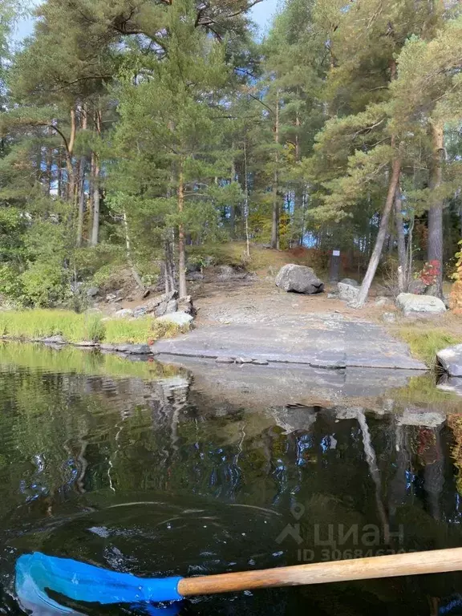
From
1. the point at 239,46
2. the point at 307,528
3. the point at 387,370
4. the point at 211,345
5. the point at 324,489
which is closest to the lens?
the point at 307,528

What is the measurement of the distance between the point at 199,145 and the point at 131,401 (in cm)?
983

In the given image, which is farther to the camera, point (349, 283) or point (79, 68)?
point (349, 283)

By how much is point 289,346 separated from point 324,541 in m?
7.53

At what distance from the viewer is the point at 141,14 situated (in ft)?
40.7

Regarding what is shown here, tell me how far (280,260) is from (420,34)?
37.1 ft

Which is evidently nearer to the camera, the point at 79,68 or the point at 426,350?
the point at 426,350

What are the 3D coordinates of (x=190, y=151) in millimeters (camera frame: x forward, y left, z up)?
(12992, 1354, 5214)

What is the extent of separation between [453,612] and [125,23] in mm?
16353

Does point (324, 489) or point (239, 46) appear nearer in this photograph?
point (324, 489)

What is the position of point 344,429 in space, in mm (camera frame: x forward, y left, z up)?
(4871, -1422, -1523)

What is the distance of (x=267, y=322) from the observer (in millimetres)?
11711

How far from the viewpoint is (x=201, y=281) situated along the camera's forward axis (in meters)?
18.4

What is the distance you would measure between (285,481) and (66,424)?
3024 mm

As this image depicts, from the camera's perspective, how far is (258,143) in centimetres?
2125

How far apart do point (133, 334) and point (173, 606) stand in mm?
10260

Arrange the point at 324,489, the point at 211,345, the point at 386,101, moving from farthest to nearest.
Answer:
the point at 386,101
the point at 211,345
the point at 324,489

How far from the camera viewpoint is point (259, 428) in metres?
4.91

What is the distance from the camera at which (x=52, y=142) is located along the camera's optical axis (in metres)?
20.1

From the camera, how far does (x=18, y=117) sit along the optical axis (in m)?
16.4

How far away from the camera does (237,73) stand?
18.4 m

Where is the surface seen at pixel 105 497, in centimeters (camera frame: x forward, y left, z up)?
(315, 102, -154)

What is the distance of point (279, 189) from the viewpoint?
2103 centimetres
